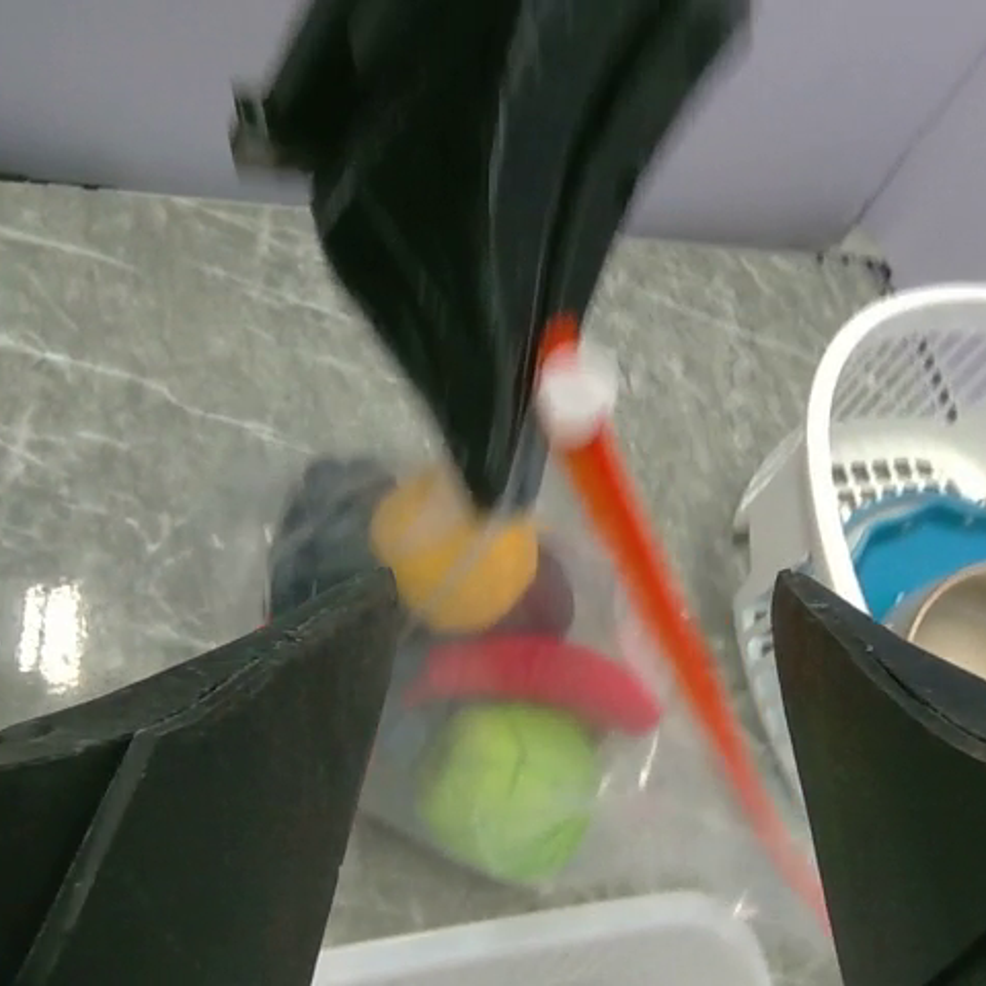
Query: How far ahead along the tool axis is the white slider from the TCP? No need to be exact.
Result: 5 centimetres.
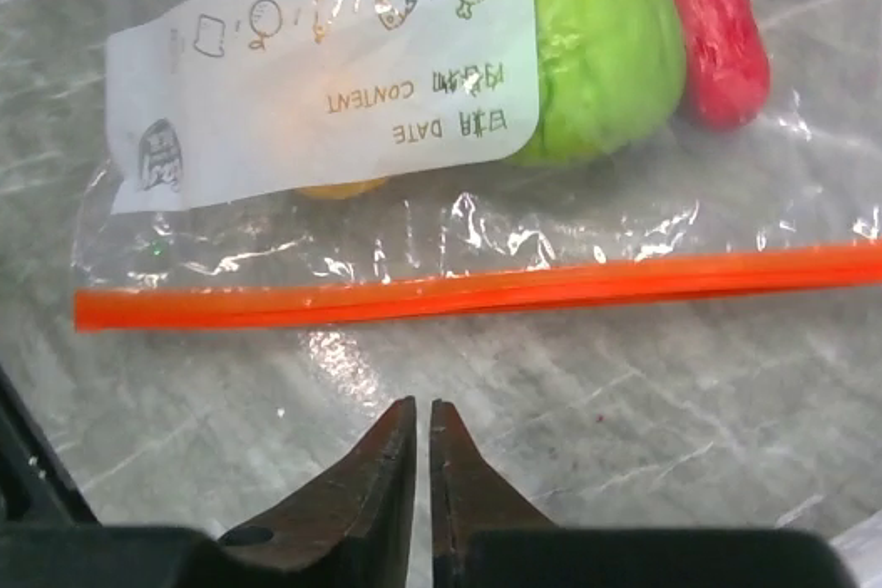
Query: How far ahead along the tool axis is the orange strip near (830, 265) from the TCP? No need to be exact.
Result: 4 centimetres.
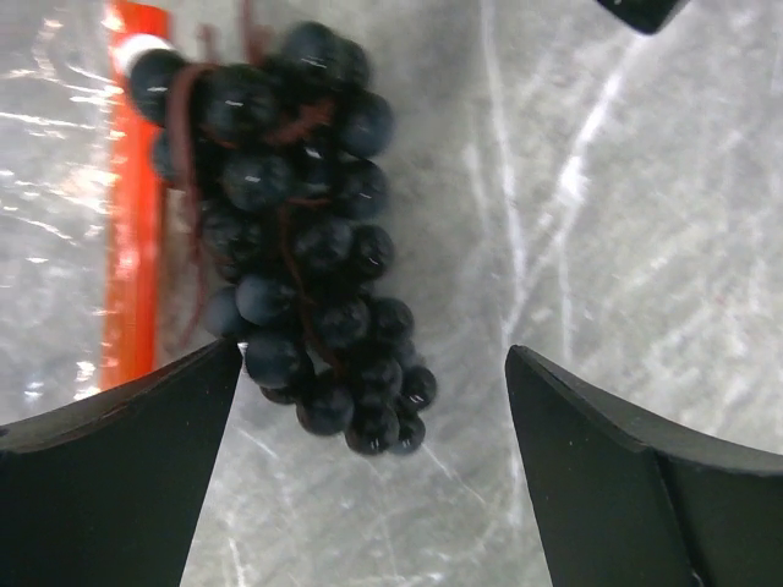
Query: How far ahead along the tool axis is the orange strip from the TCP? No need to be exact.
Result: 3 centimetres.
